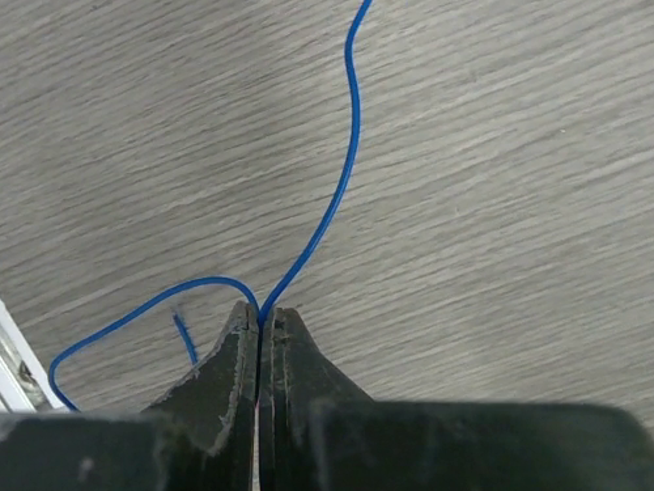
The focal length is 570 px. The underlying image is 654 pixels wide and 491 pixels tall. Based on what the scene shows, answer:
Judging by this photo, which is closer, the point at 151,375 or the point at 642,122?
the point at 642,122

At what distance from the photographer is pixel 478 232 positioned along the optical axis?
0.600 feet

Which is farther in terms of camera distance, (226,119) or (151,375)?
(151,375)

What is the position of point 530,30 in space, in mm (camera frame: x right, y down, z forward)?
(56, -60, 162)

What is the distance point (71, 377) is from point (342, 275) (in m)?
0.109

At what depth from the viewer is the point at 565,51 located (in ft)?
0.538

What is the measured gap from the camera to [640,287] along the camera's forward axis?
18.9 cm

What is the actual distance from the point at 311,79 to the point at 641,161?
10.1 cm

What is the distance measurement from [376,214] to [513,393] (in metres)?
0.083

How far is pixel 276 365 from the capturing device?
0.098 meters

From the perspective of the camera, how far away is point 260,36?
0.531 ft

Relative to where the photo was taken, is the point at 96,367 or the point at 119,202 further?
the point at 96,367

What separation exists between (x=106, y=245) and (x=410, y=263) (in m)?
0.101

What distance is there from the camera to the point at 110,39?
0.162 m

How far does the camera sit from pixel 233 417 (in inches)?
2.97

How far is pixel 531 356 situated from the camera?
198 mm

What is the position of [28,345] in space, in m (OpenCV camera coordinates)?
(-0.112, 0.037, 0.202)

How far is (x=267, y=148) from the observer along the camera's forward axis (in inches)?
6.83

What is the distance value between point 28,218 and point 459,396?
16.1cm

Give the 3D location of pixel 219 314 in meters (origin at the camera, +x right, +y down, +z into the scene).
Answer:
(-0.038, 0.024, 0.194)

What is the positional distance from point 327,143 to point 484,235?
58 millimetres
